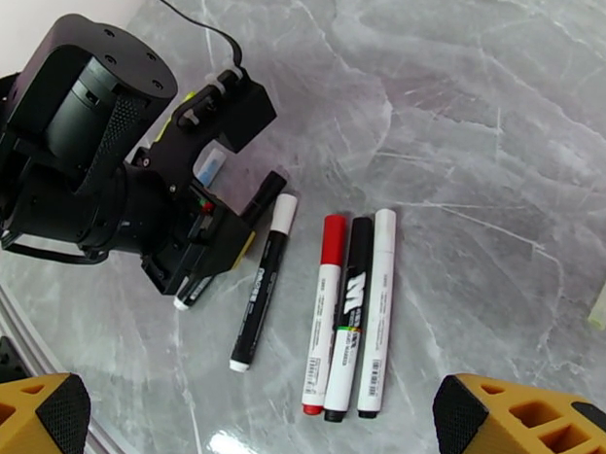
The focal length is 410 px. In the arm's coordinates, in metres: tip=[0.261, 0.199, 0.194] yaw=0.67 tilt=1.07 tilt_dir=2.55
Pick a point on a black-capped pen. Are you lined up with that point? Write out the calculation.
Black-capped pen: at (351, 292)
Going straight down, the gripper lands at: (405, 399)
Offset right in the image ≈ -0.028 m
Offset up in the image ≈ 0.077 m
Image right, in the arm's axes = (cos(yaw), sin(yaw)) = (cos(0.67), sin(0.67)) = (0.784, 0.621)
Image up, in the arm's axes = (-sin(yaw), cos(yaw)) = (-0.621, 0.784)
Move = offset right * image right + offset up * image up = -0.028 * (0.784, 0.621) + 0.077 * (-0.621, 0.784) = (-0.070, 0.043) m
Target = tip + move = (0.261, 0.199) + (-0.070, 0.043) = (0.191, 0.242) m
Distance to move = sqrt((-0.070)^2 + 0.043^2) = 0.082 m
Lined up (within 0.02 m)? 0.082 >= 0.02, so no
